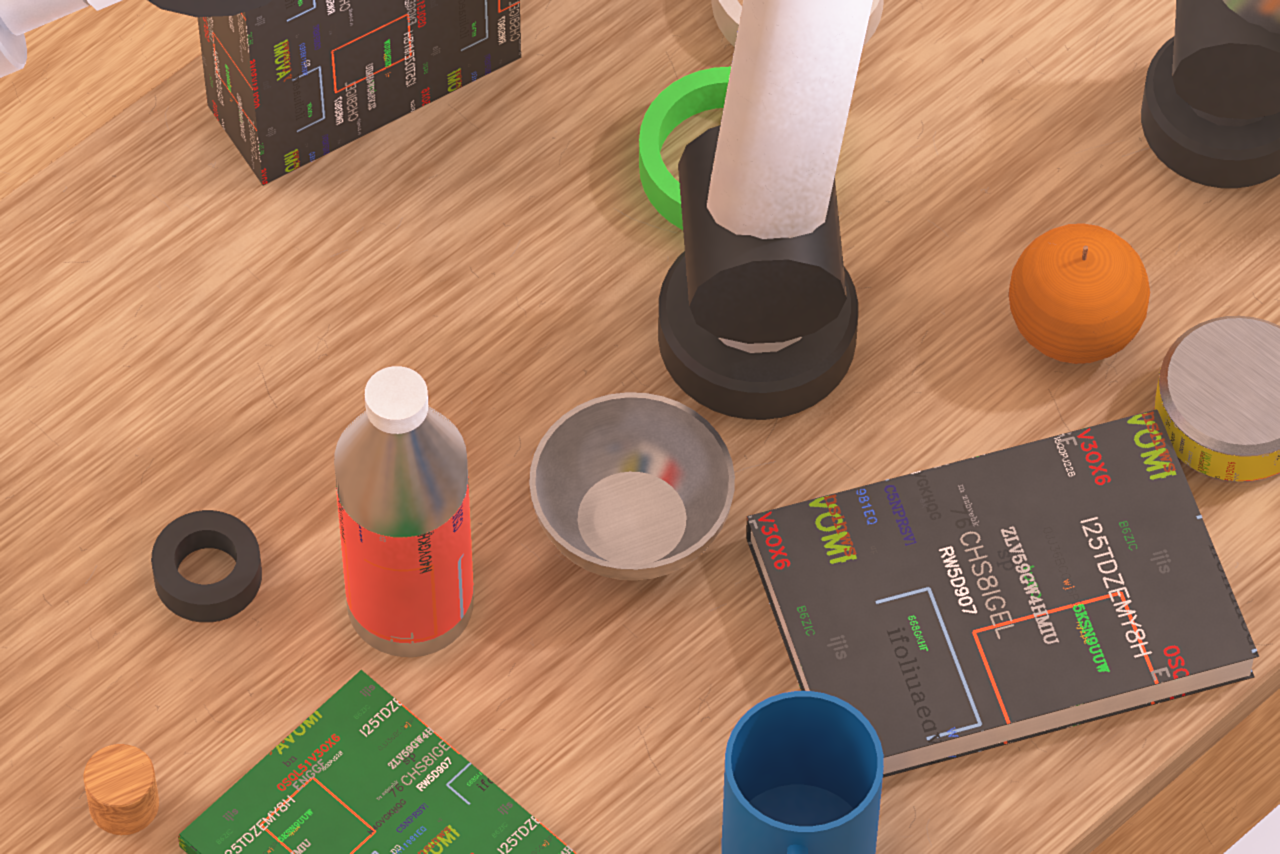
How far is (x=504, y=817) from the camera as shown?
2.626 m

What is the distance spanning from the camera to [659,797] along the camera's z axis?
2.647 meters

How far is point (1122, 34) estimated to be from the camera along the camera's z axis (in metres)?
2.889

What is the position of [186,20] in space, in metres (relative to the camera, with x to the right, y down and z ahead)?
(-0.315, -0.283, 3.678)

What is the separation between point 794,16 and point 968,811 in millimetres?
425

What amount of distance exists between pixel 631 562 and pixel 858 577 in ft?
0.388

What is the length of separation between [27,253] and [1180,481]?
2.043ft

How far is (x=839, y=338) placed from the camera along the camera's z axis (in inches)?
108.11

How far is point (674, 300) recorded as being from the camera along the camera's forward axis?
275.8cm

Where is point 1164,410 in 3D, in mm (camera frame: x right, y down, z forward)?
(271, -9, 2732)

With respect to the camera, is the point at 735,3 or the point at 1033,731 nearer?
the point at 1033,731

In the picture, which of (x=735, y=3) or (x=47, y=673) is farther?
(x=735, y=3)

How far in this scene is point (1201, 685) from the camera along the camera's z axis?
105.36 inches

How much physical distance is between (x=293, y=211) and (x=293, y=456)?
15.2cm

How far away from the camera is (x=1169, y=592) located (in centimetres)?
268.2

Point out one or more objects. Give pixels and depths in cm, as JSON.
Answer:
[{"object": "bowl", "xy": [632, 485], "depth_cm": 273.6}]

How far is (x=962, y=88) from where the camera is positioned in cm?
287.0
